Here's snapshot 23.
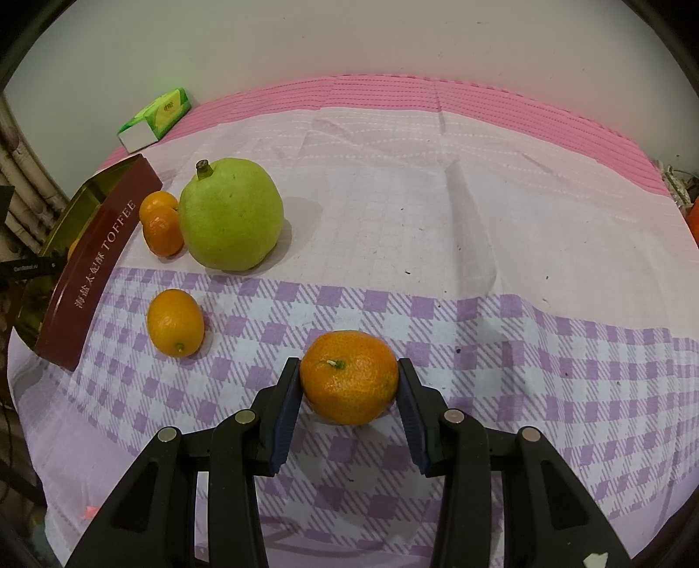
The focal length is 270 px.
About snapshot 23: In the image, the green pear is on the left.
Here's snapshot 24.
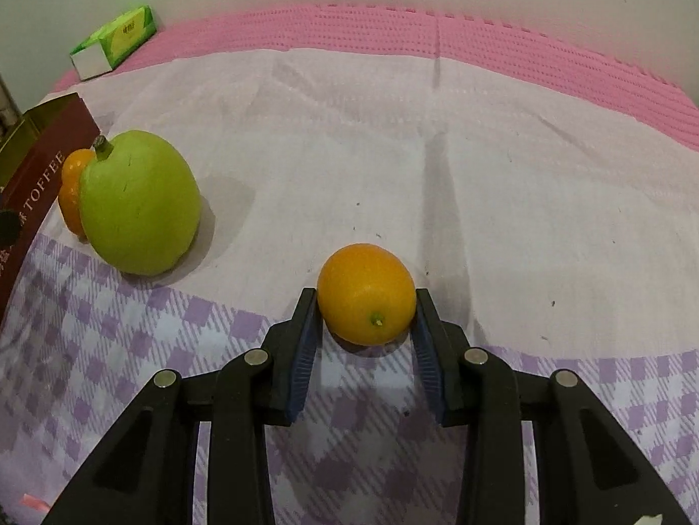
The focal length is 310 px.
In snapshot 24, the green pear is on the left.
